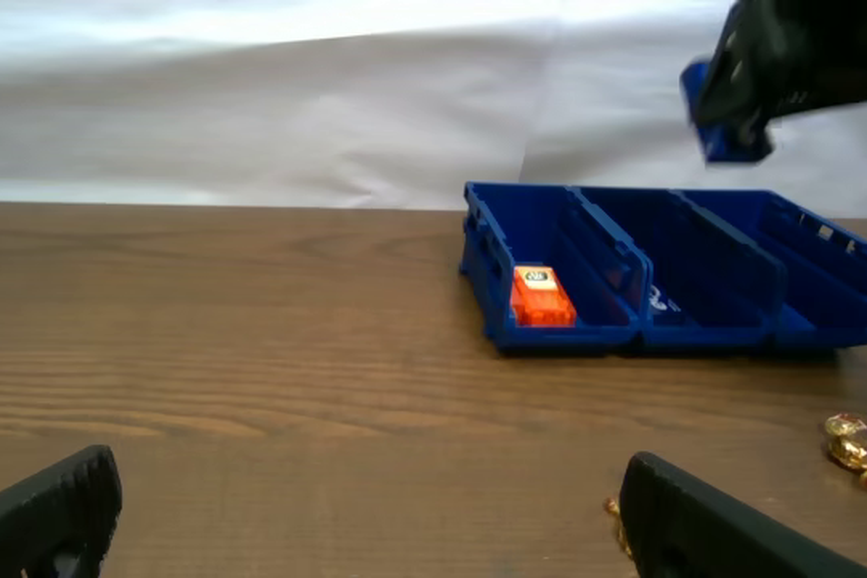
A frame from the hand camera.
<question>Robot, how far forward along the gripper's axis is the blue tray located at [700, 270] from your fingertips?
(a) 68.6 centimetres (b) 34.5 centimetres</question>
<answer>(b) 34.5 centimetres</answer>
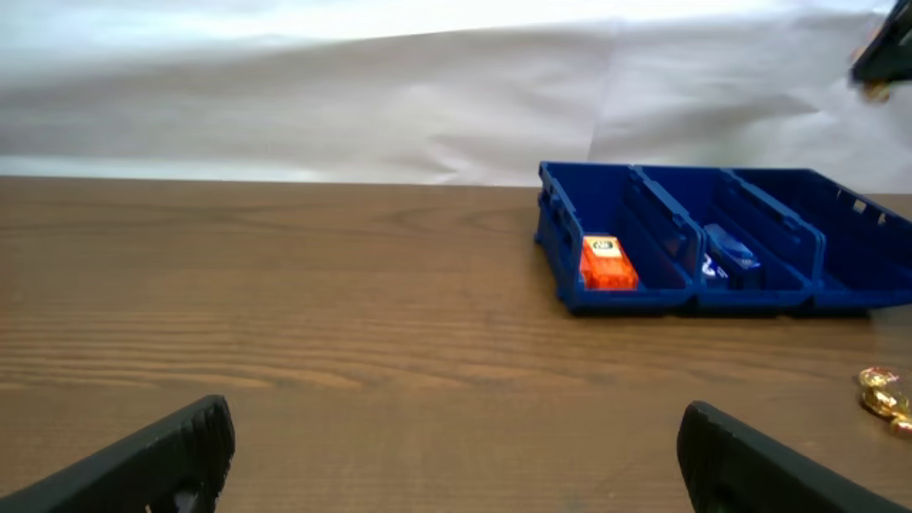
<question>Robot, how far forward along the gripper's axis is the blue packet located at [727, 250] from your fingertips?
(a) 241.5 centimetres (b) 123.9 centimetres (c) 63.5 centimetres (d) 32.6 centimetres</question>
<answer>(d) 32.6 centimetres</answer>
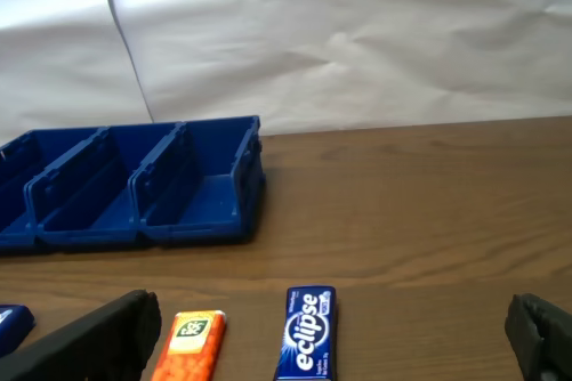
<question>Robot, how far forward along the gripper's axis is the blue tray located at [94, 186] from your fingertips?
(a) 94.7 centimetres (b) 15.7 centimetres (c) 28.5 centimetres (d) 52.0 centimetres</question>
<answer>(c) 28.5 centimetres</answer>
